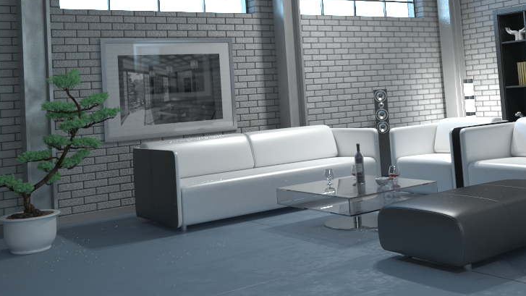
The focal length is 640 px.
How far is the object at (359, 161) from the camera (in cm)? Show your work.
Opposite edges: (357, 143), (360, 184)
Actual size ≈ 33.0 cm
Apparent size = √((360 - 357)² + (184 - 143)²) = 41 px
Distance from the camera = focal length · actual size / apparent size = 640 · 33.0 / 41 = 515.1 cm
